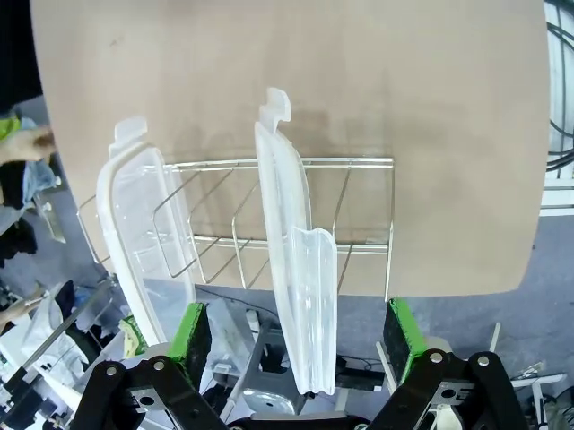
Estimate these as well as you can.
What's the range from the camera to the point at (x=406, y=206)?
0.29m.
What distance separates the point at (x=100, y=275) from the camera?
2.02m.
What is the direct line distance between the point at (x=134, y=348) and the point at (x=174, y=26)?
1.79m.
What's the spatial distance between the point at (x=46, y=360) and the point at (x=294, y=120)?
2.06m.
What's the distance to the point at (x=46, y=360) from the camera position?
1.41m.
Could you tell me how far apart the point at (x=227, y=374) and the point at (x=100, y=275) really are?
1.13m.
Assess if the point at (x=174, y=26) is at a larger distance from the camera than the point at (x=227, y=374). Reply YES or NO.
NO.
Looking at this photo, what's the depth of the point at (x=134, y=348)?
1.59m.
